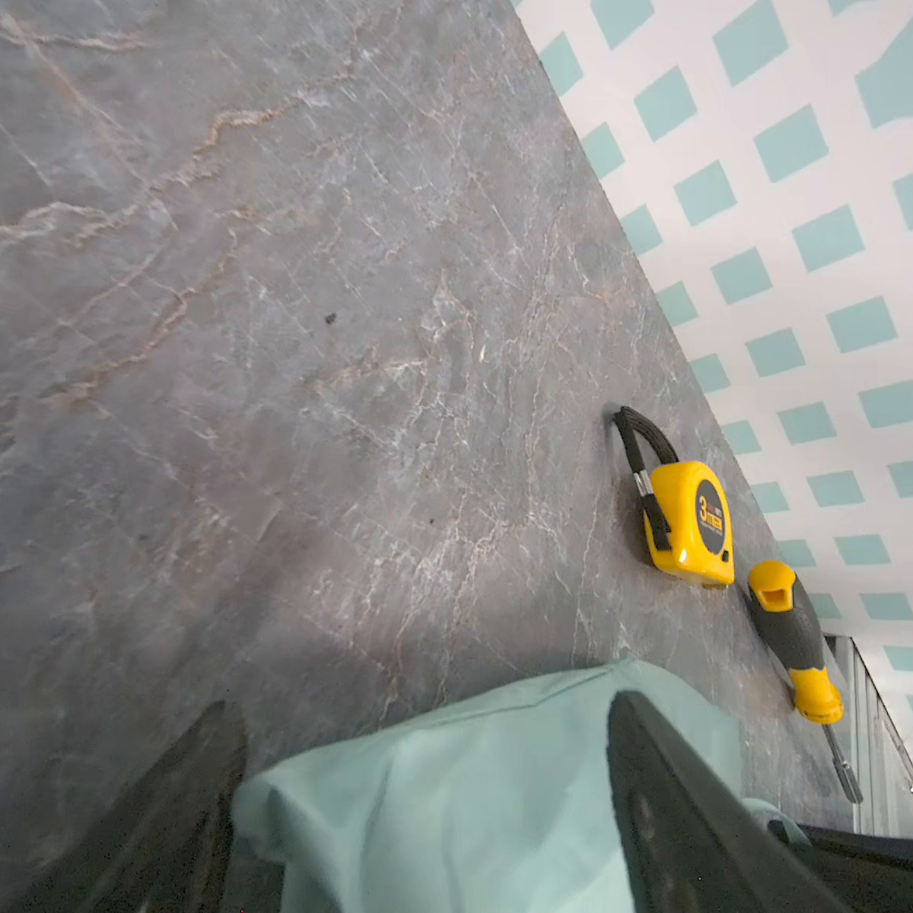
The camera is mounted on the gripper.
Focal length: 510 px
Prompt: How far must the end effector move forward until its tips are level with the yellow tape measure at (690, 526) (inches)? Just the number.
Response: 5.4

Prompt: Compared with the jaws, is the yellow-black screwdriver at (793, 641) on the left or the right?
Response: right

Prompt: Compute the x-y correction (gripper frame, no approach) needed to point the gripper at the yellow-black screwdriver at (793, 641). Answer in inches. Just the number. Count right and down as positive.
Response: (9.0, 6.1)

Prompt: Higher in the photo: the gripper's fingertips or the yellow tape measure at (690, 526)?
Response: The yellow tape measure at (690, 526).

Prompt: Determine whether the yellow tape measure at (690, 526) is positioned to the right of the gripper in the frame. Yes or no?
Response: Yes.

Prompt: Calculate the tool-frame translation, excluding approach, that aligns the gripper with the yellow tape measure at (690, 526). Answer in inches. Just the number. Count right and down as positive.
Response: (5.0, 2.1)

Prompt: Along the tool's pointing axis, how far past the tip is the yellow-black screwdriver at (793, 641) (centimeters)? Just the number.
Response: 16.6

